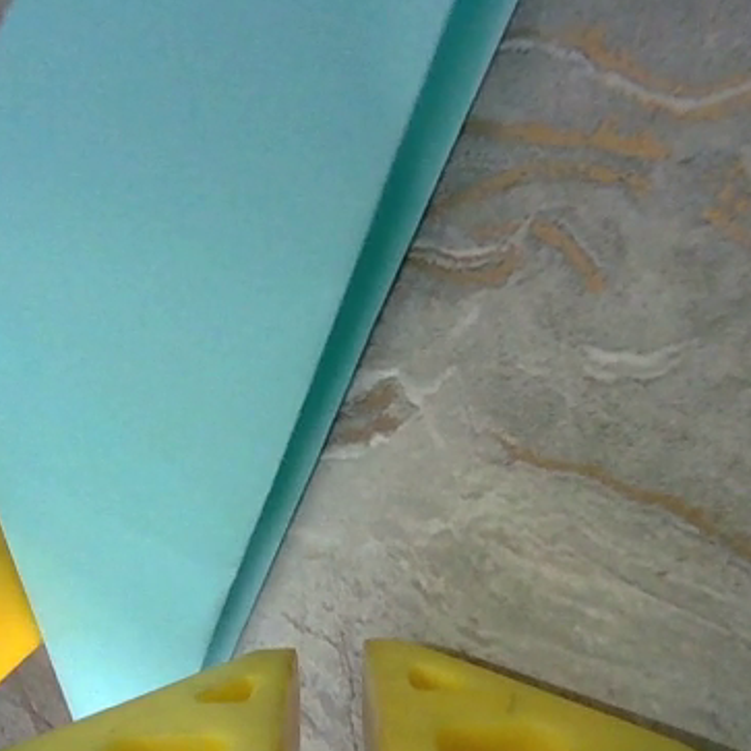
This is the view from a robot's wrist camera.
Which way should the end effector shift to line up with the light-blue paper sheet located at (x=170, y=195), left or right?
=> Left.
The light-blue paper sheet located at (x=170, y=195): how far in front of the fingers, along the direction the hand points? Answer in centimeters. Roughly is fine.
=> 3 centimeters ahead.
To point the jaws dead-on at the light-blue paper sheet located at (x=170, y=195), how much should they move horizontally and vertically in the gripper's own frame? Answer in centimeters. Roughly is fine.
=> Go 2 centimeters to the left and 5 centimeters up.
